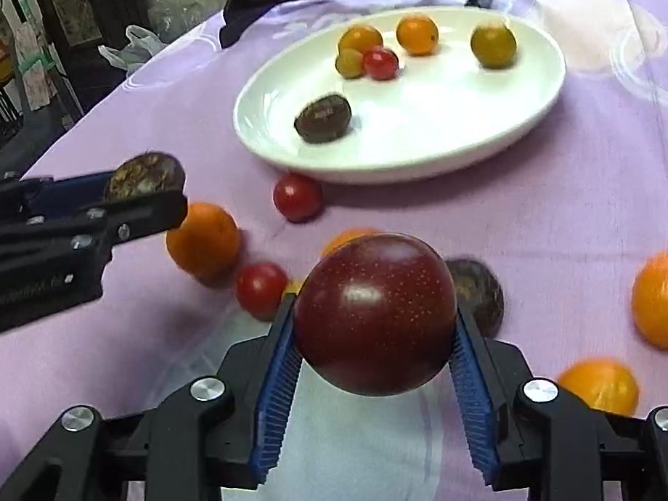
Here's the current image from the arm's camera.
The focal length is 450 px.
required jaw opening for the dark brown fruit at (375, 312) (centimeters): 4.0
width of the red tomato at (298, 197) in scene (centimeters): 3.2
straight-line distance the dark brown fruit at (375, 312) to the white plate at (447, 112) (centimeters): 24.6
